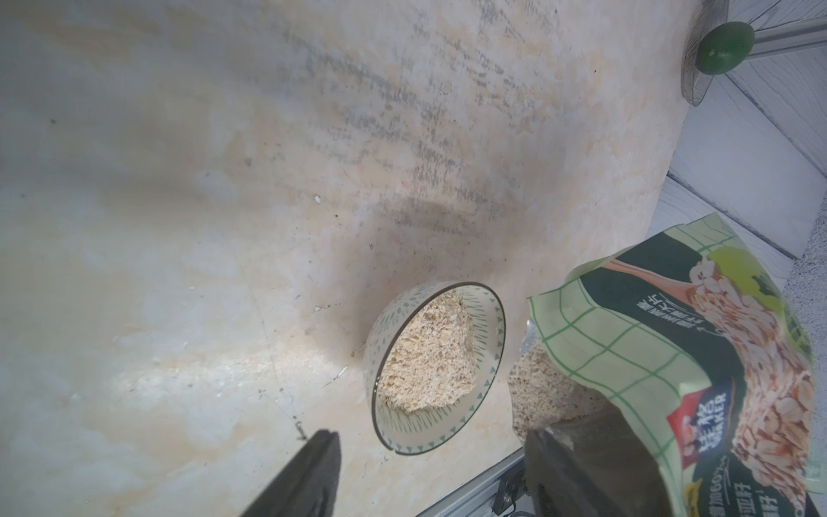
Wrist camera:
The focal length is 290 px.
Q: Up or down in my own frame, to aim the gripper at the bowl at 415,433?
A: down
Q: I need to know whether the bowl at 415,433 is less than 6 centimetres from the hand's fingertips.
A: no
